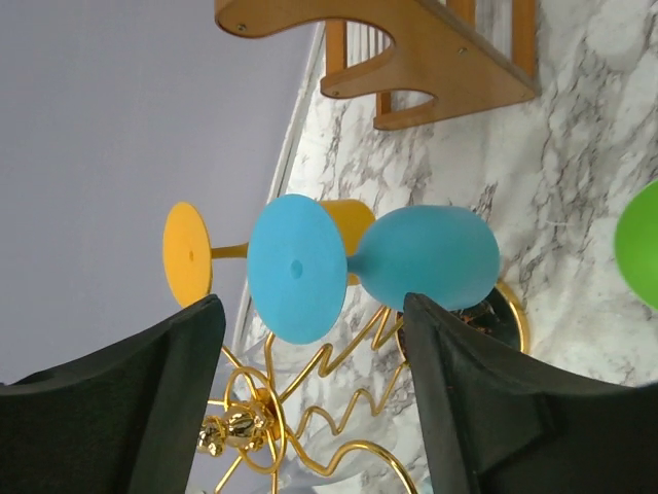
Depth to the spot at [285, 333], please. Answer in inches. A rough figure will do. Leave out the unit.
8

Say the depth of the spot at [76, 352]. Answer in inches. A rough figure will do. Leave out the unit.
23

the camera and the spot at [204, 87] less than 10 inches apart? Write 1 for yes and 0 for no.
0

Under 10 inches from the camera, the spot at [99, 347]? Write 1 for yes and 0 for no.
0

Find the distance between the spot at [285, 333] and the spot at [112, 453]. Answer in inches. A rough figure will do. Leave out the unit.
5

Which object lies further away from the lens, the spot at [112, 453] or the spot at [463, 40]?
spot at [463, 40]

